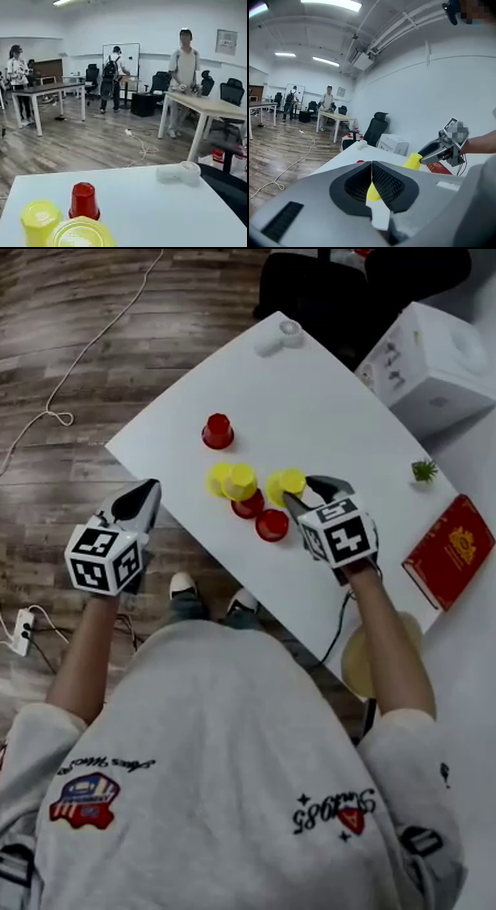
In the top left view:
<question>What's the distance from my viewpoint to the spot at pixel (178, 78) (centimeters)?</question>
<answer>273.3 centimeters.</answer>
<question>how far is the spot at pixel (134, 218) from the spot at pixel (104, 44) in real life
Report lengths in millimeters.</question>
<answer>Somewhere around 5713 millimeters.</answer>
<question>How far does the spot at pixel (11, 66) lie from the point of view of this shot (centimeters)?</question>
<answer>I'd estimate 277.9 centimeters.</answer>
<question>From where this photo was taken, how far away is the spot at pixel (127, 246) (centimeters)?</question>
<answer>Roughly 27.2 centimeters.</answer>
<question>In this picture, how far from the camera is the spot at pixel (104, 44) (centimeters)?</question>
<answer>About 533.9 centimeters from the camera.</answer>
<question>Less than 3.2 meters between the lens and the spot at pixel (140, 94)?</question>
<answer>No.</answer>
